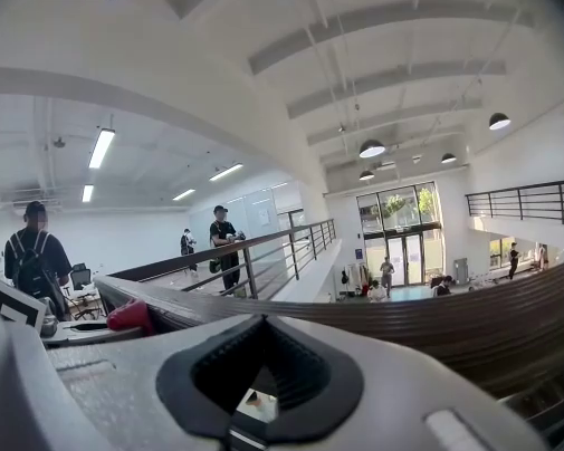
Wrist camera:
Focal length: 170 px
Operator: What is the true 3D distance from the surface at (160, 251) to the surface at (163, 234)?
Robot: Measured point to point, the surface at (160, 251) and the surface at (163, 234) are 2.1 ft apart.
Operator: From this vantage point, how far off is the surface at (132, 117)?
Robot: The camera is separated from the surface at (132, 117) by 7.0 ft.
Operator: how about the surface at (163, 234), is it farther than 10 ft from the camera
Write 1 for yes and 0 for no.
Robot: 1
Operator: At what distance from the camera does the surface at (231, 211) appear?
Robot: The image puts the surface at (231, 211) at a depth of 18.4 ft.
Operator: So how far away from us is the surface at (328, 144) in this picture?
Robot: From the viewpoint of this photo, the surface at (328, 144) is 17.1 ft away.
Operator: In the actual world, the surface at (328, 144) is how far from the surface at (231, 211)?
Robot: The direct distance between the surface at (328, 144) and the surface at (231, 211) works out to 12.9 ft.
